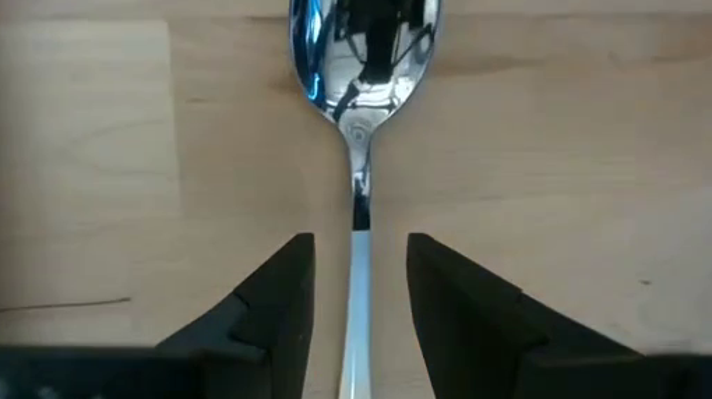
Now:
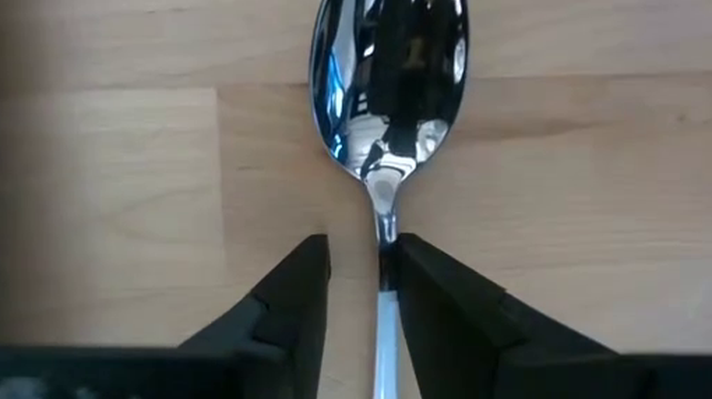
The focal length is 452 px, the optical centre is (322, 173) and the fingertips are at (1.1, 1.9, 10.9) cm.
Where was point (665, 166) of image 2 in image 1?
[596, 103]
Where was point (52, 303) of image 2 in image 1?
[0, 236]
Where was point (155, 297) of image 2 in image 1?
[108, 231]
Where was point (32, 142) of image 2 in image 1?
out of view
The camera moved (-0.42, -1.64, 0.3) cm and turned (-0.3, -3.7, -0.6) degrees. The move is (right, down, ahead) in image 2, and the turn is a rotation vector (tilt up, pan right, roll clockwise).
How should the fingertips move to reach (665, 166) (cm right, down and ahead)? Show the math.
Match in image 1: (596, 103)
Lens distortion: small
Without the rotation = (596, 103) rotated by (0.3, 3.7, 0.6) degrees = (639, 101)
Shift in y = 101 - 166 = -65 px
Pixels from centre = 101 - 173 = -72 px
Depth = (focal length * move down - pixels from centre * move ahead) / shift = (452 * (-1.64) - (-72) * 0.3) / (-65) = (-741.28 - (-21.6)) / (-65) = -719.68 / (-65) = 11.1 cm
Right of the camera = (x - centre x) * depth / focal length = (665 - 322) * 11.1 / 452 = 8.4 cm
Down from the camera = (y - centre y) * depth / focal length = (166 - 173) * 11.1 / 452 = -0.2 cm
Offset = (right, down, depth) - fingertips = (8.4, -0.2, 11.1) - (1.1, 1.9, 10.9) = (7.3, -2.1, 0.2) cm
Is that point where the fingertips would close? no
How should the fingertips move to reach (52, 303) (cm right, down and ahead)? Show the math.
Match in image 1: (0, 236)
Lens distortion: small
Without the rotation = (0, 236) rotated by (0.3, 3.7, 0.6) degrees = (42, 228)
Shift in y = 228 - 303 = -75 px
Pixels from centre = 228 - 173 = 55 px
Depth = (focal length * move down - pixels from centre * move ahead) / shift = (452 * (-1.64) - 55 * 0.3) / (-75) = (-741.28 - 16.5) / (-75) = -757.78 / (-75) = 10.1 cm
Right of the camera = (x - centre x) * depth / focal length = (52 - 322) * 10.1 / 452 = -6.0 cm
Down from the camera = (y - centre y) * depth / focal length = (303 - 173) * 10.1 / 452 = 2.9 cm
Offset = (right, down, depth) - fingertips = (-6.0, 2.9, 10.1) - (1.1, 1.9, 10.9) = (-7.1, 1.0, -0.8) cm
Is that point where the fingertips would close? no
